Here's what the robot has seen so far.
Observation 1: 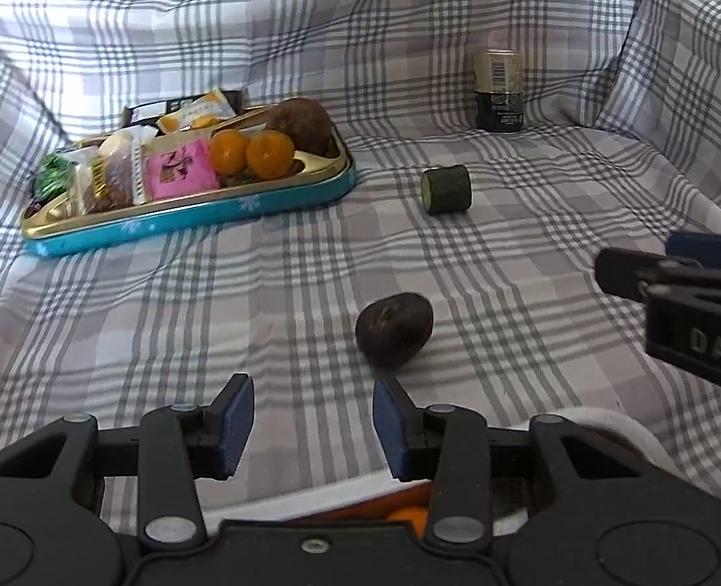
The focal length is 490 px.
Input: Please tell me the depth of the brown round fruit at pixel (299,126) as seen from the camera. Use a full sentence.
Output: Along the camera's viewing axis, the brown round fruit at pixel (299,126) is 15.9 inches out.
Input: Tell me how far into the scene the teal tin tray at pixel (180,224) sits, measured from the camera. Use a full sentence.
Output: Seen from the camera, the teal tin tray at pixel (180,224) lies at a depth of 14.7 inches.
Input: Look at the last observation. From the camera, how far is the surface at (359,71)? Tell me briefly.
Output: The surface at (359,71) sits 20.7 inches from the camera.
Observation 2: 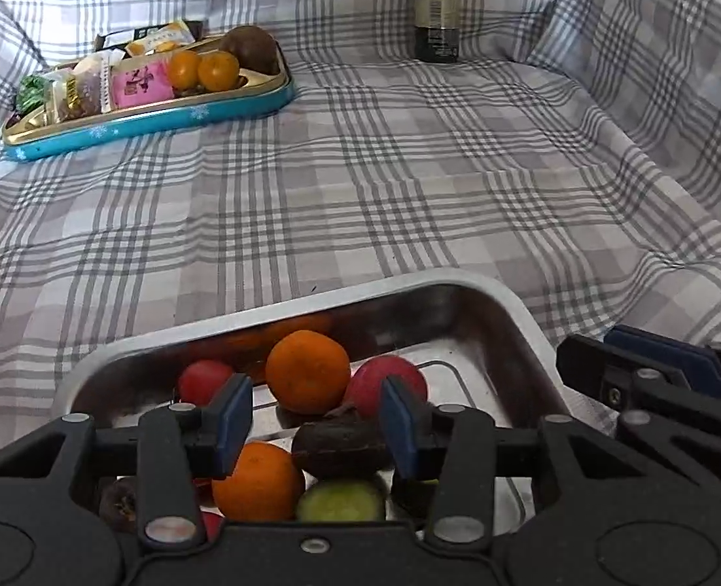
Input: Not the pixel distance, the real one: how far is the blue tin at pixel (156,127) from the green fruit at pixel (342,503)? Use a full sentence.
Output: The distance of the blue tin at pixel (156,127) from the green fruit at pixel (342,503) is about 14.8 inches.
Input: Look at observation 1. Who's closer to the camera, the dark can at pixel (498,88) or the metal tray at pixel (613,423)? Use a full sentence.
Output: Between the dark can at pixel (498,88) and the metal tray at pixel (613,423), the lens is nearest to the metal tray.
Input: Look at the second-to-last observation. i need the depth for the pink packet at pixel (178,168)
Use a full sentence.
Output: The distance from the camera to the pink packet at pixel (178,168) comes out to 15.0 inches.
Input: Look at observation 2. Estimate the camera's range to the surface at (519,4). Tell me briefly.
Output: The surface at (519,4) is at a depth of 20.8 inches.
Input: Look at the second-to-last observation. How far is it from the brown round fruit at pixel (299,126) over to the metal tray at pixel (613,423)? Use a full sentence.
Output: Going straight from the brown round fruit at pixel (299,126) to the metal tray at pixel (613,423) covers 13.2 inches.
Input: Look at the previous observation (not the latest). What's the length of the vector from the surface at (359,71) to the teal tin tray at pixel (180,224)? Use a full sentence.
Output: The distance from the surface at (359,71) to the teal tin tray at pixel (180,224) is 11.5 inches.
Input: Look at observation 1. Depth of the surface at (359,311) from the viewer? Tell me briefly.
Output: The scene depth at the surface at (359,311) is 11.8 inches.
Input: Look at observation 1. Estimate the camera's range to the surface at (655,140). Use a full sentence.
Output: From the lens, the surface at (655,140) is about 18.5 inches away.
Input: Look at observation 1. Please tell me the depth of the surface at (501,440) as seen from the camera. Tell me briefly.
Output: The depth of the surface at (501,440) is 3.8 inches.
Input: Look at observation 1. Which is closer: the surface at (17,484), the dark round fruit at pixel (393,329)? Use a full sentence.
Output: Of the surface at (17,484) and the dark round fruit at pixel (393,329), nearest the camera position is the surface at (17,484).
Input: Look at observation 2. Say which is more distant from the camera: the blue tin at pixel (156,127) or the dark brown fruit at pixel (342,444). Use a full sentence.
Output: Given the blue tin at pixel (156,127) and the dark brown fruit at pixel (342,444), the farther one from the lens is the blue tin.
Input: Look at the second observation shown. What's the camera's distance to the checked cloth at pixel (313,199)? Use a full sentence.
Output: Seen from the camera, the checked cloth at pixel (313,199) lies at a depth of 13.7 inches.
